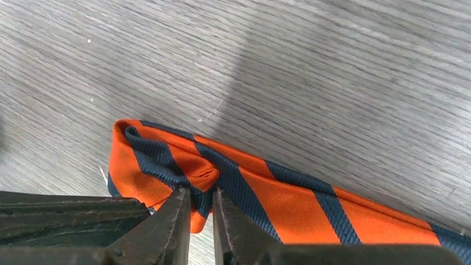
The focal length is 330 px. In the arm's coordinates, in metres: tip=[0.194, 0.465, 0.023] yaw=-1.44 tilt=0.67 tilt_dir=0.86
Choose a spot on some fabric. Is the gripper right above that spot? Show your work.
Fabric: at (163, 158)
Spot straight below the gripper: (200, 194)
Error right in the image ≈ -0.015 m
Error up in the image ≈ 0.017 m
Image right, in the arm's axes = (cos(yaw), sin(yaw)) = (cos(-1.44), sin(-1.44)) = (0.130, -0.991)
Image up, in the arm's axes = (-sin(yaw), cos(yaw)) = (0.991, 0.130)
Move = error right · image right + error up · image up = -0.015 · (0.130, -0.991) + 0.017 · (0.991, 0.130) = (0.015, 0.017) m
New position = tip + move = (0.194, 0.465) + (0.015, 0.017) = (0.209, 0.482) m
Length of the move = √(0.015² + 0.017²) = 0.023 m
Lined up (within 0.02 m)? 0.023 ≥ 0.02, so no
